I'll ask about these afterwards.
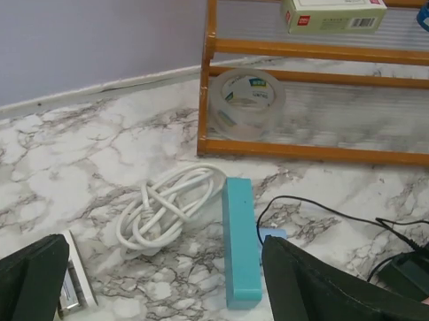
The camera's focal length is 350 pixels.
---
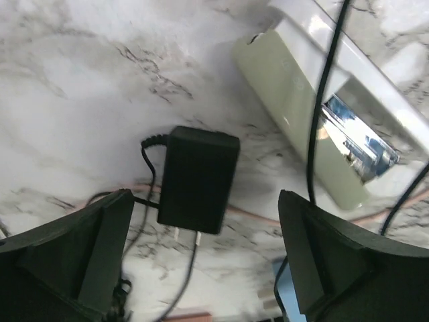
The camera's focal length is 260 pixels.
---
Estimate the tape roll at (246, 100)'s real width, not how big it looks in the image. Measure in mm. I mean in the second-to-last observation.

106

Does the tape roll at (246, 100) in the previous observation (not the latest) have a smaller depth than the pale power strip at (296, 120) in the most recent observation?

no

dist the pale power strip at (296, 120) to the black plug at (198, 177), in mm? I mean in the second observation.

54

